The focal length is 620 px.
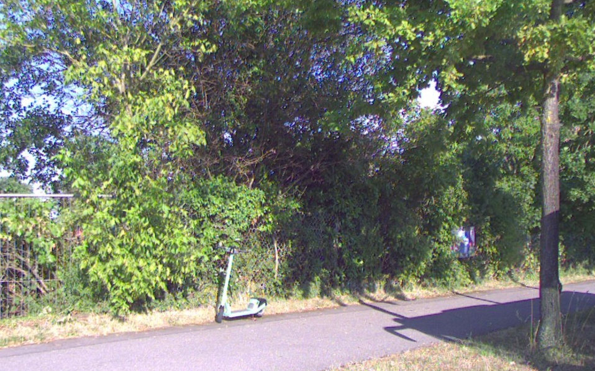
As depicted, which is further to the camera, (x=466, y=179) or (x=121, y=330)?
(x=466, y=179)

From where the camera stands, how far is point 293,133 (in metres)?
12.4

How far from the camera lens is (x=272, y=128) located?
1196 cm

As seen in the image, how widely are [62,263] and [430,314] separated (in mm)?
6694

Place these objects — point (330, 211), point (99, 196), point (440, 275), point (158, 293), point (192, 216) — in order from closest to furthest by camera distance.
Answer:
point (99, 196), point (158, 293), point (192, 216), point (330, 211), point (440, 275)

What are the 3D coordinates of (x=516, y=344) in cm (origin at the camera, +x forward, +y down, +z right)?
(894, 213, 299)

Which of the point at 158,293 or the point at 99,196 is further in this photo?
the point at 158,293

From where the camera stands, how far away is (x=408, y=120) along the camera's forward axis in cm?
1554

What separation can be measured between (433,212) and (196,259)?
30.7 ft

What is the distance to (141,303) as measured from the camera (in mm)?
9024

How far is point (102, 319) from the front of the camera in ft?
27.3

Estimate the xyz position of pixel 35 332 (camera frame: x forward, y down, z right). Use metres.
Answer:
(7.20, 1.75, -3.25)

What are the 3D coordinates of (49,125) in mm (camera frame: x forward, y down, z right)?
(10654, -1055, -4418)

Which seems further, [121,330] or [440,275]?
[440,275]

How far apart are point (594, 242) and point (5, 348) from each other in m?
29.0

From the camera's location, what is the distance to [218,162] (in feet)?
41.2

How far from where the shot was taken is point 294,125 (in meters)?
12.0

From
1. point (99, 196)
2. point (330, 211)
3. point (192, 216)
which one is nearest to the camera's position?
point (99, 196)

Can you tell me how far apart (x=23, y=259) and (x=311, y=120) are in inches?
218

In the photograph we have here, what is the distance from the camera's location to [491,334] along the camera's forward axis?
9.77 metres

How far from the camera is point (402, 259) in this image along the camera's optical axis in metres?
15.9

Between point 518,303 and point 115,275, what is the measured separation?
9752 mm

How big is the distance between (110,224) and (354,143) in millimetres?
8252
